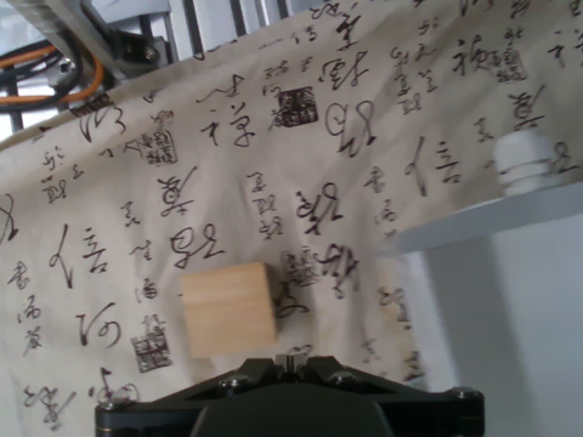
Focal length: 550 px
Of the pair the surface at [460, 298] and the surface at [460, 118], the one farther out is the surface at [460, 118].
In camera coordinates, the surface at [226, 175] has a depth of 45.1 cm.
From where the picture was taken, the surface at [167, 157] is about 45.4 cm away.
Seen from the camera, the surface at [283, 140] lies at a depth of 45.5 cm.
